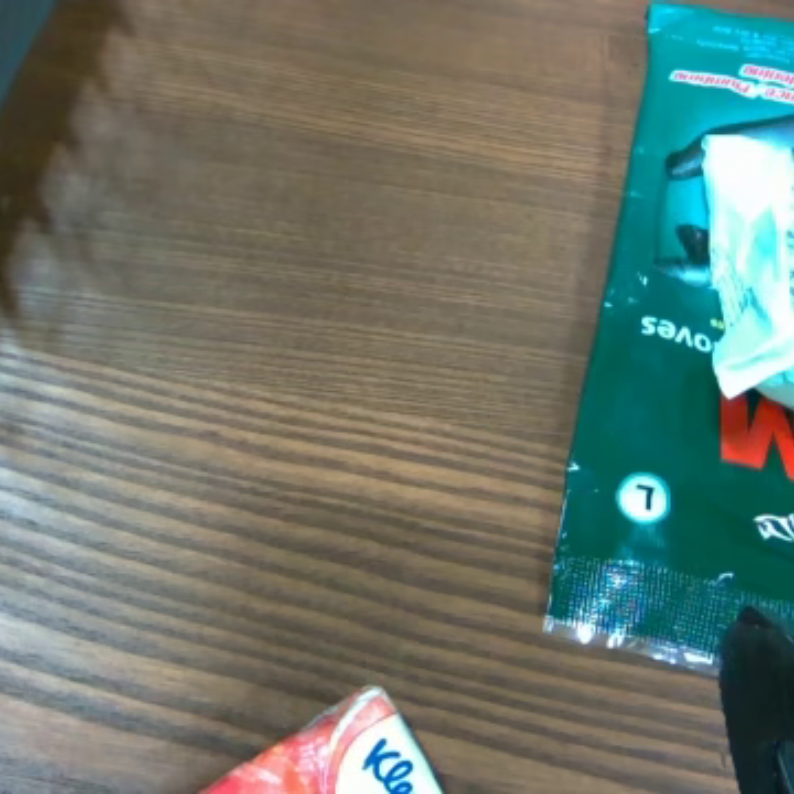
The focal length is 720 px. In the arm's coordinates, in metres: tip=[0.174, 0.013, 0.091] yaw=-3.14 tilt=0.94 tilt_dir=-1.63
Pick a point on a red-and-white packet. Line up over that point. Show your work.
Red-and-white packet: at (356, 753)
Going straight down, the gripper lands at: (310, 713)
Gap right in the picture: about 0.010 m
Gap up in the picture: about -0.010 m
Picture right, in the arm's axes = (cos(yaw), sin(yaw)) = (cos(-3.14), sin(-3.14)) = (-1.000, -0.002)
Picture up, in the arm's axes = (-sin(yaw), cos(yaw)) = (0.002, -1.000)
Move = gap right * picture right + gap up * picture up = 0.010 * (-1.000, -0.002) + (-0.010) * (0.002, -1.000) = (-0.010, 0.010) m
Goal = tip + move = (0.174, 0.013) + (-0.010, 0.010) = (0.164, 0.023) m
Length of the move = sqrt((-0.010)^2 + 0.010^2) = 0.014 m
Lined up to begin with (within 0.02 m)? 0.014 < 0.02, so yes
